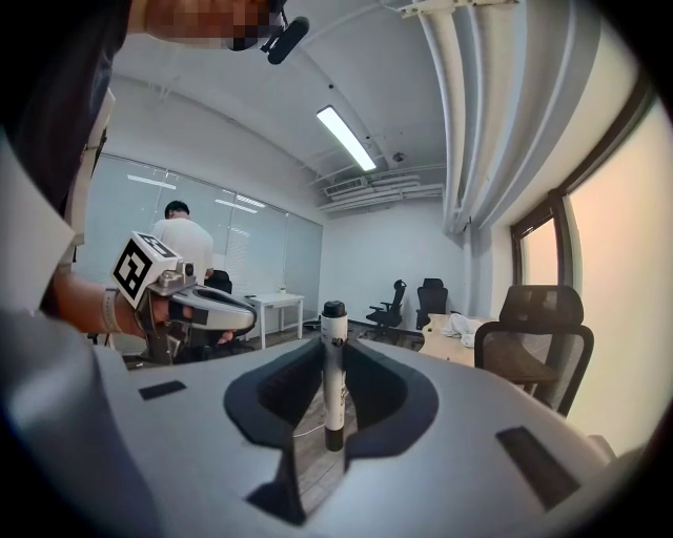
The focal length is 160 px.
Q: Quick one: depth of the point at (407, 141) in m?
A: Approx. 1.97 meters
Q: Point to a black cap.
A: (334, 309)
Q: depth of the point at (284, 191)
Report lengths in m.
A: Approx. 2.84 meters
